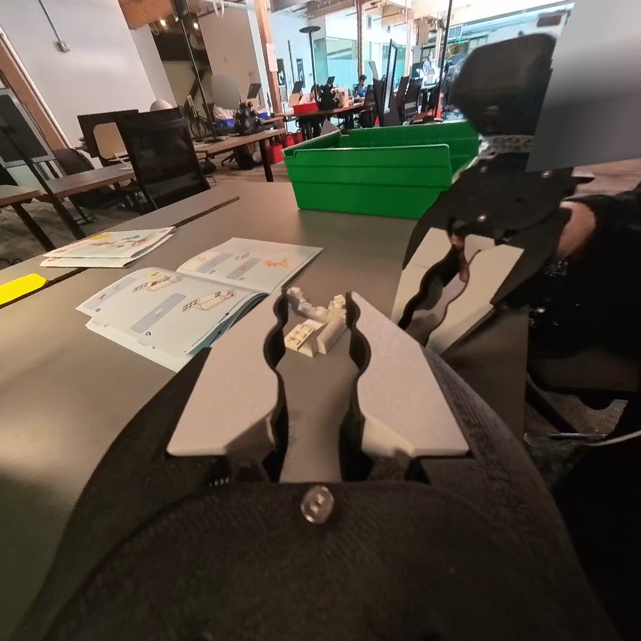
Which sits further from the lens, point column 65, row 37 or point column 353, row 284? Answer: point column 65, row 37
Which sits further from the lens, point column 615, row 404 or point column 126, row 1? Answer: point column 126, row 1
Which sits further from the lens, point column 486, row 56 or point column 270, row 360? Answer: point column 486, row 56
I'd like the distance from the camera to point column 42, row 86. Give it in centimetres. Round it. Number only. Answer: 437
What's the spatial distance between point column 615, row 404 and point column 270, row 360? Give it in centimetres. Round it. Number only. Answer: 140
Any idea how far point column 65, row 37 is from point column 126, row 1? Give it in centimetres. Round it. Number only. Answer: 152
